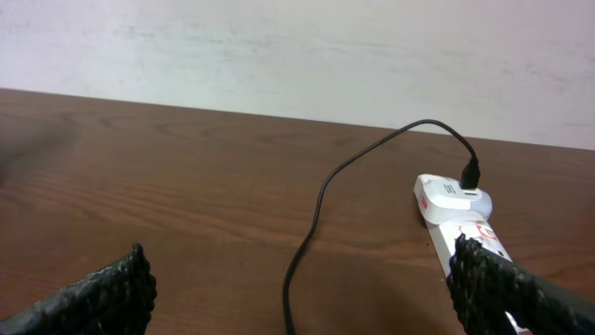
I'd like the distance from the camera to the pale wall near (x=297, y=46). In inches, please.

Approx. 21.7 inches

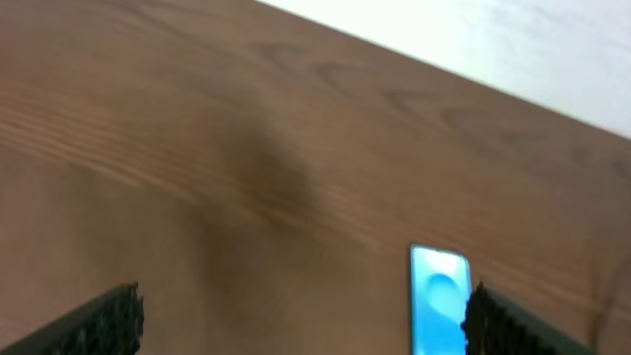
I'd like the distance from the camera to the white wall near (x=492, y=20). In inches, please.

Approx. 21.8 inches

